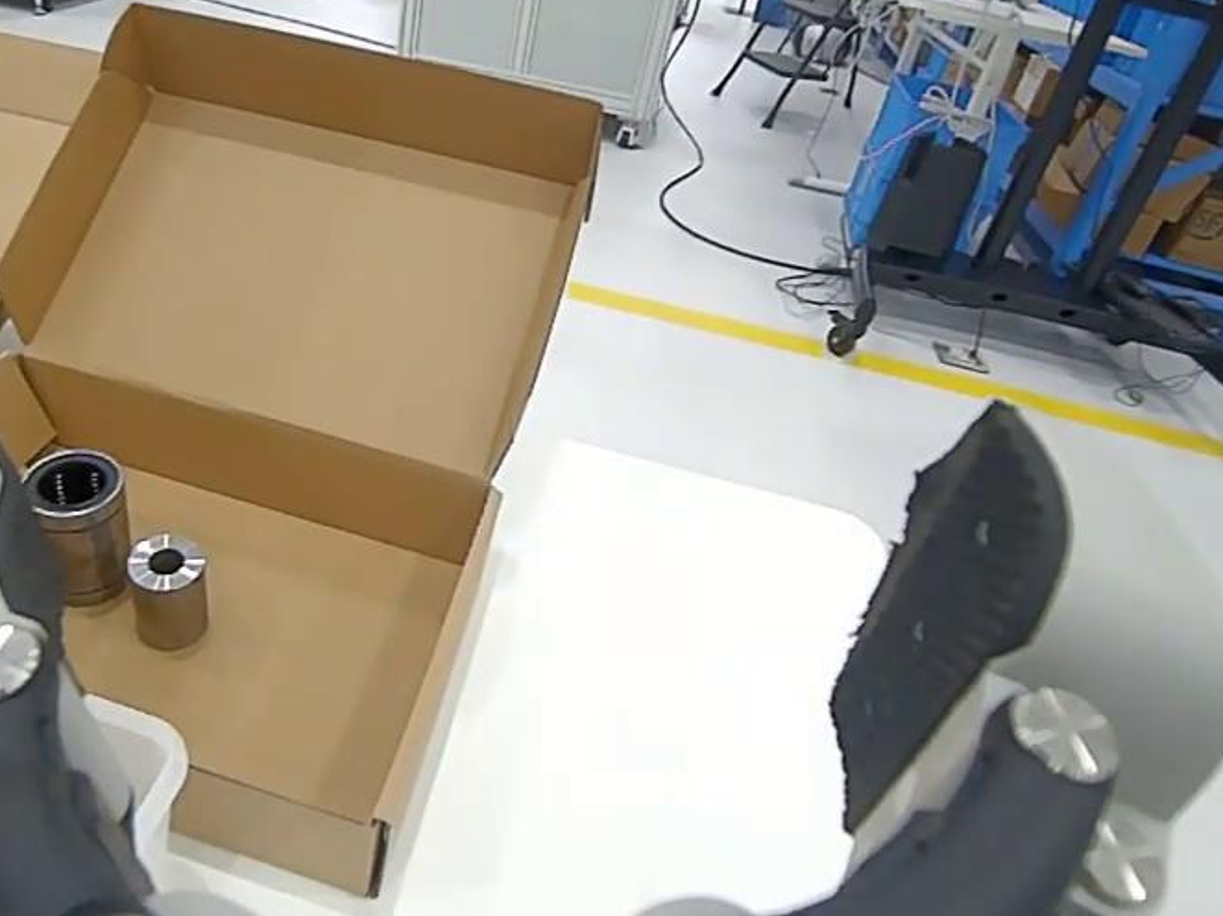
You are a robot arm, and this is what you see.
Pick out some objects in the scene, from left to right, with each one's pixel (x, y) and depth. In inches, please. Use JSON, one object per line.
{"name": "metal cylindrical part", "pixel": [78, 497], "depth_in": 18.9}
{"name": "metal cylindrical part", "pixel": [167, 573], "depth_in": 18.1}

